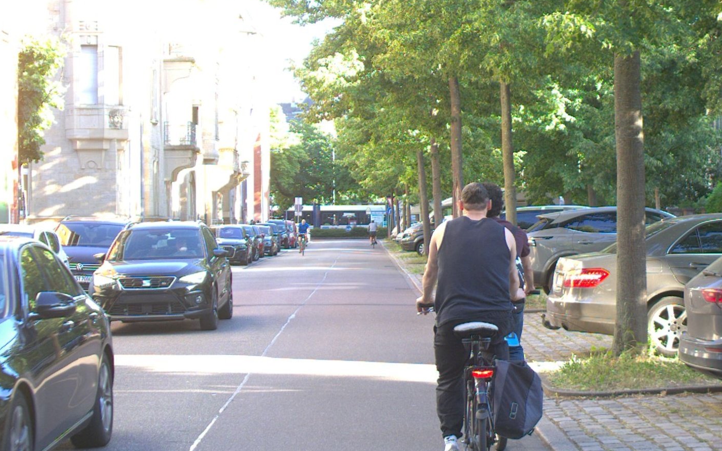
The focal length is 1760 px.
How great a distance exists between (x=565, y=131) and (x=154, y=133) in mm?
15541

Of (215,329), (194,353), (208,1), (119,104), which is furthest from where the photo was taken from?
(208,1)

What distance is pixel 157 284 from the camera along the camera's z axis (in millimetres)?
24430

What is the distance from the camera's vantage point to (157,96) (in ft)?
215

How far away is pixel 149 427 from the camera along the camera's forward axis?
13.2m

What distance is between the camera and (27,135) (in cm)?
4173

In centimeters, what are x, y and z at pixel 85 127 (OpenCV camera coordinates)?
(-920, -326, 5905)

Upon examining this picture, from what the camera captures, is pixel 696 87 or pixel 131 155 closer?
pixel 696 87

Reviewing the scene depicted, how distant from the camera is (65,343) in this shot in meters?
10.1

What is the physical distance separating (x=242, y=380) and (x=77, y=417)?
258 inches

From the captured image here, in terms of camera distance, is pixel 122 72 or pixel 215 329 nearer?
pixel 215 329

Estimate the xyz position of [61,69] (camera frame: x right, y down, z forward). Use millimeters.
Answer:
(-8286, -4301, 48964)

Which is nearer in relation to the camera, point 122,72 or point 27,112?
point 27,112

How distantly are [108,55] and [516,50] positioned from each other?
3277 cm

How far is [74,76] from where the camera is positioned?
194ft

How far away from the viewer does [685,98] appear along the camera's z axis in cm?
3739

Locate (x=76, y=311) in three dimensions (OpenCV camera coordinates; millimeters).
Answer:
(-1641, 495, 10183)

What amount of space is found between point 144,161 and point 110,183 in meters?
2.33

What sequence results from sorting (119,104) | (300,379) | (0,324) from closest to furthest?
1. (0,324)
2. (300,379)
3. (119,104)

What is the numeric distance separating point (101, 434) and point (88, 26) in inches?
1892

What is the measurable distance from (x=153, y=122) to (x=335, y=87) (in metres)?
26.0

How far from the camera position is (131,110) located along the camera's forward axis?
193 feet

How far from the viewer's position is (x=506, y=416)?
8968mm
